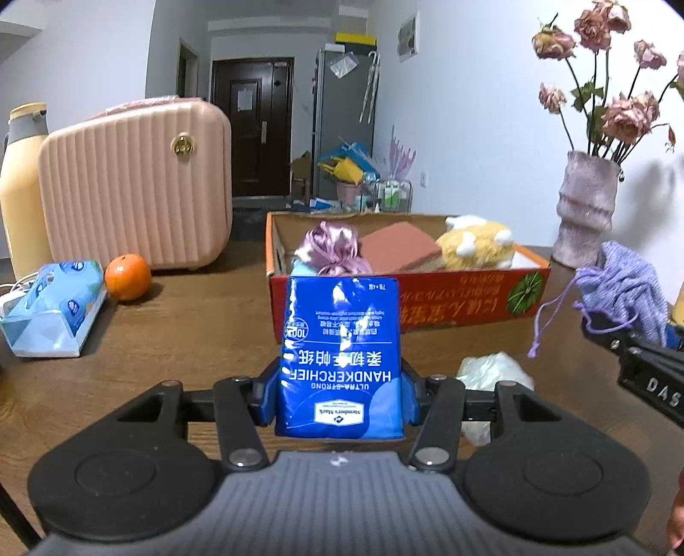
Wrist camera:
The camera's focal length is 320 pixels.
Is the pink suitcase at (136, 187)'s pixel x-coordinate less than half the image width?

yes

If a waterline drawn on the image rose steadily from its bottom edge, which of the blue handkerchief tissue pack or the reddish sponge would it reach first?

the blue handkerchief tissue pack

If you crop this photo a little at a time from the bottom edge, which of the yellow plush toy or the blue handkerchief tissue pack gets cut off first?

the blue handkerchief tissue pack

